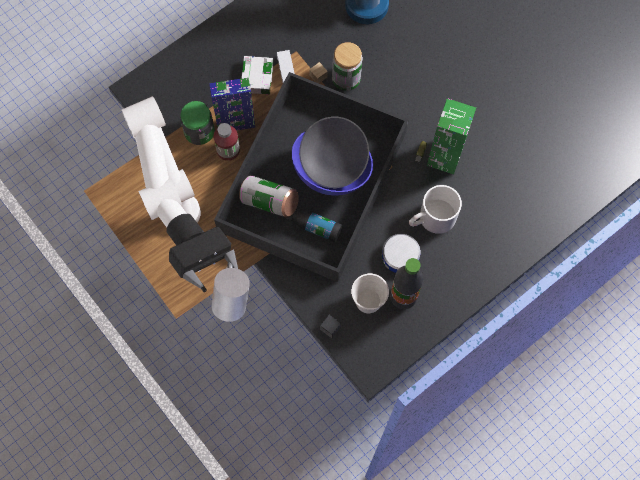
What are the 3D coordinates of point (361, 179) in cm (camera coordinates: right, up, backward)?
(9.3, 13.6, -235.1)

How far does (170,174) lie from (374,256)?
0.499 m

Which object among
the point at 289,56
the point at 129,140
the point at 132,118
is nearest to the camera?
the point at 132,118

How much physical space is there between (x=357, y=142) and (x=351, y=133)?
2.4 cm

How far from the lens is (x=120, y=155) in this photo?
3.453m

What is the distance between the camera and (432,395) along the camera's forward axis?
212.8 cm

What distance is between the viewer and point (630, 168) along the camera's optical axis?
2.430 metres

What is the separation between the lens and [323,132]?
2365 millimetres

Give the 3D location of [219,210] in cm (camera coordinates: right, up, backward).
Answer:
(-22.2, 6.5, -230.9)

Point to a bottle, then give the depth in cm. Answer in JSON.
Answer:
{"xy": [316, 224], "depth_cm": 233.2}

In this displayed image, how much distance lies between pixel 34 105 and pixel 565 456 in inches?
81.08

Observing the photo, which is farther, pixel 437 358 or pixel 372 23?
pixel 437 358

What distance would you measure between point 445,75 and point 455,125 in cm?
31.7

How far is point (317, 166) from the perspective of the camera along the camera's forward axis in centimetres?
237.2

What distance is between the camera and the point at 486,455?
3142 mm

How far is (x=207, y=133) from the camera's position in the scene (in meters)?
2.397

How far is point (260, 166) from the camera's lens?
2422 millimetres

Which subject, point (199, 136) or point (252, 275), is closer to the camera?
point (199, 136)
